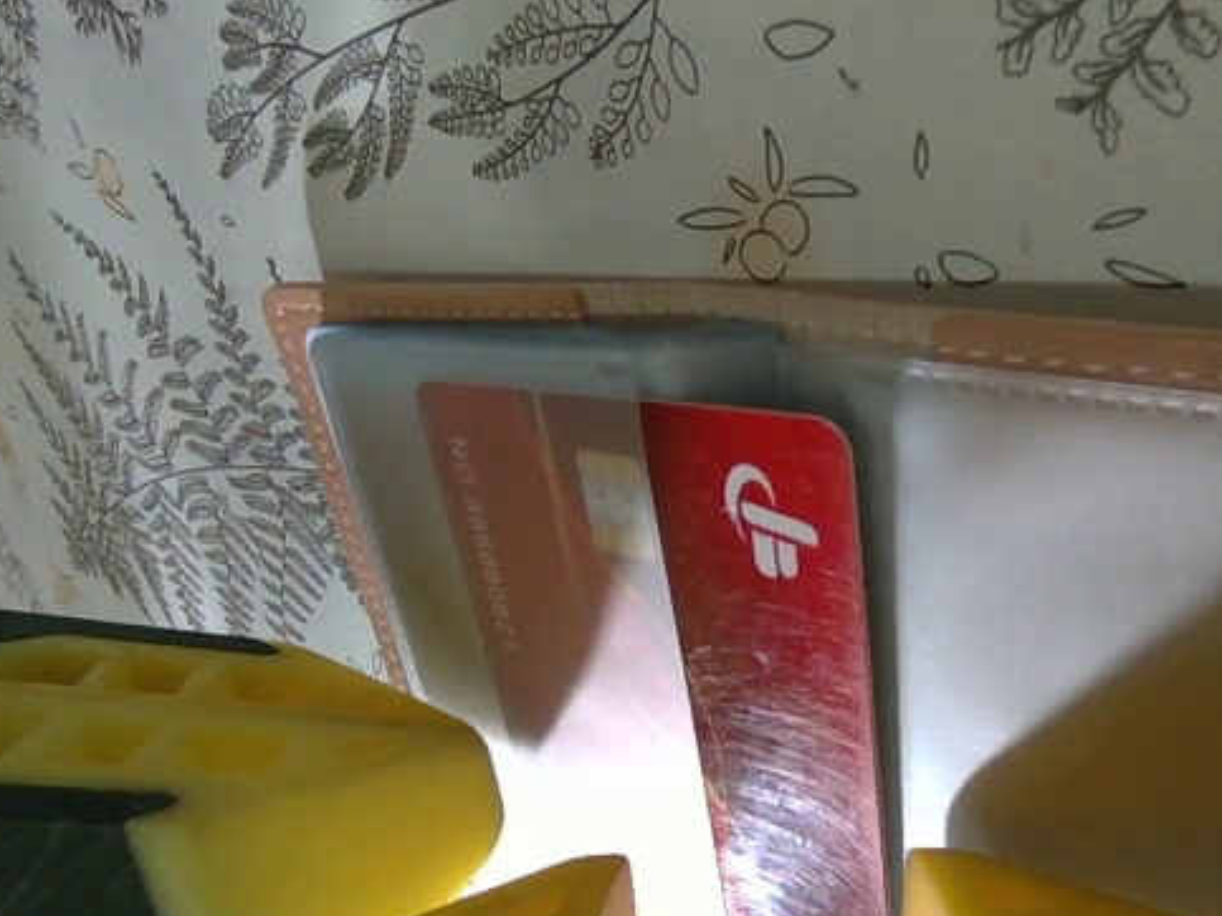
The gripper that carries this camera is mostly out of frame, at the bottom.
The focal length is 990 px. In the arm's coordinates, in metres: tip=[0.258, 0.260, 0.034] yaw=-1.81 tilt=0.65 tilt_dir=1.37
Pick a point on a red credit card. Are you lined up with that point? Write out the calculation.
Red credit card: pixel (755, 492)
Spot straight below the gripper: (834, 831)
Gap right in the image ≈ -0.007 m
Gap up in the image ≈ 0.037 m
Image right, in the arm's axes = (cos(yaw), sin(yaw)) = (cos(-1.81), sin(-1.81)) = (-0.237, -0.972)
Image up, in the arm's axes = (-sin(yaw), cos(yaw)) = (0.972, -0.237)
Move = gap right × image right + gap up × image up = -0.007 × (-0.237, -0.972) + 0.037 × (0.972, -0.237) = (0.038, -0.002) m
Target = tip + move = (0.258, 0.260) + (0.038, -0.002) = (0.296, 0.258) m
Distance to move = √(0.038² + (-0.002)²) = 0.038 m
Lined up (within 0.02 m)? 0.038 ≥ 0.02, so no
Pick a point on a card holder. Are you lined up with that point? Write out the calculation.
Card holder: pixel (1215, 593)
Spot straight below the gripper: (834, 831)
Gap right in the image ≈ 0.030 m
Gap up in the image ≈ 0.035 m
Image right, in the arm's axes = (cos(yaw), sin(yaw)) = (cos(-1.81), sin(-1.81)) = (-0.237, -0.972)
Image up, in the arm's axes = (-sin(yaw), cos(yaw)) = (0.972, -0.237)
Move = gap right × image right + gap up × image up = 0.030 × (-0.237, -0.972) + 0.035 × (0.972, -0.237) = (0.027, -0.037) m
Target = tip + move = (0.258, 0.260) + (0.027, -0.037) = (0.285, 0.223) m
Distance to move = √(0.027² + (-0.037)²) = 0.046 m
Lined up (within 0.02 m)? 0.046 ≥ 0.02, so no
